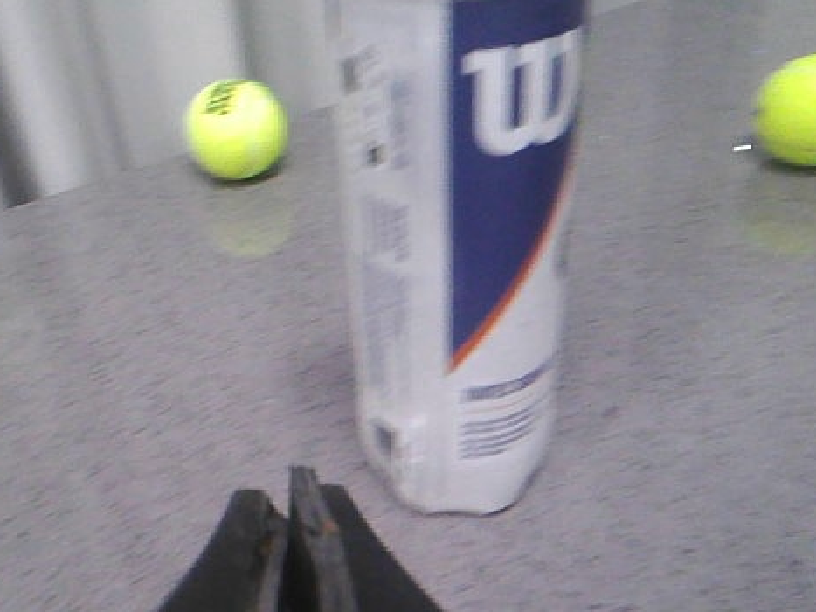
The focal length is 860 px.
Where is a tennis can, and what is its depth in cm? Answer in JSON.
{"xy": [460, 60], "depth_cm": 21.3}
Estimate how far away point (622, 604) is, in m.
0.291
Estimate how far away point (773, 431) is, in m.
0.349
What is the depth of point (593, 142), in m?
0.569
